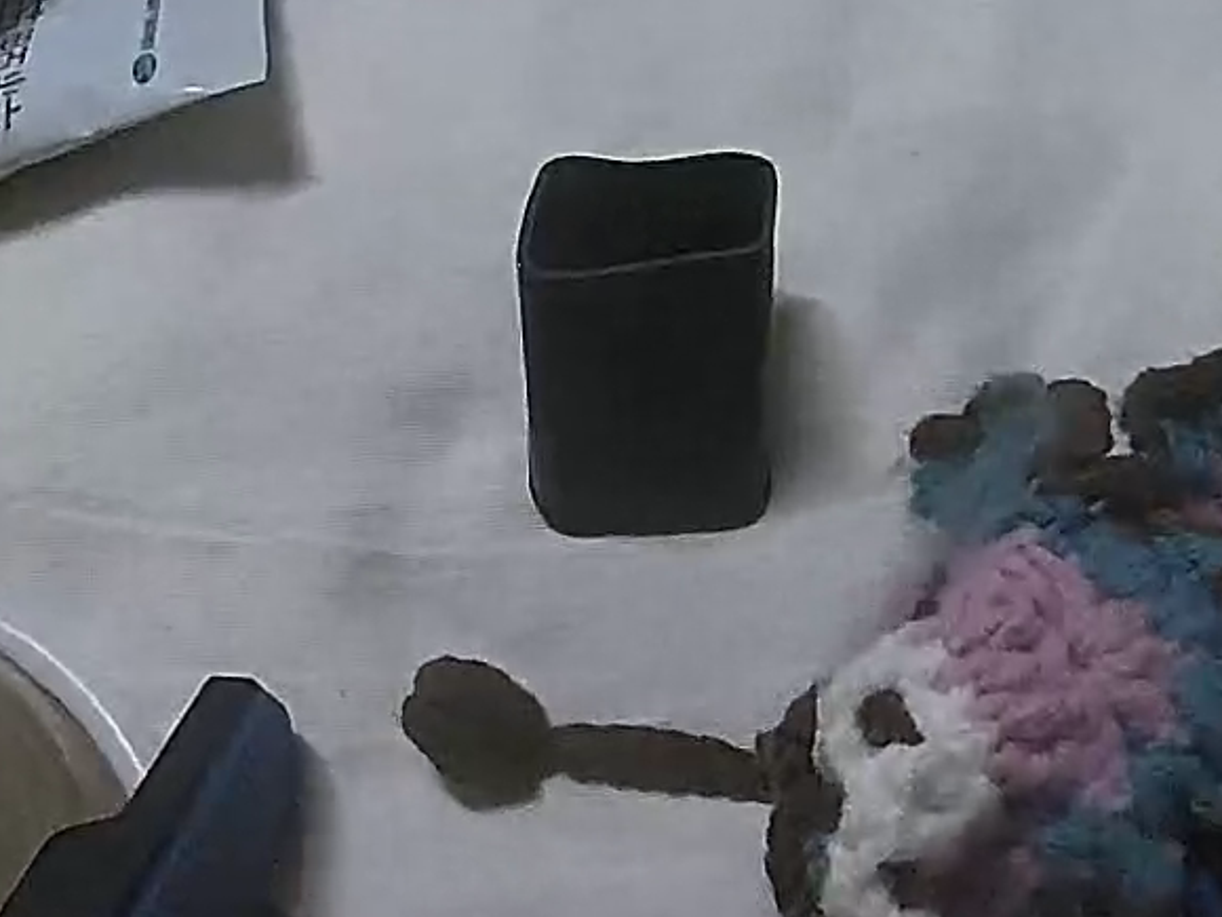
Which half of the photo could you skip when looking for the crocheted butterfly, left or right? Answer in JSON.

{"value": "left"}

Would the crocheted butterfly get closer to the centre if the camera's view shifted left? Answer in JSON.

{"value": "no"}

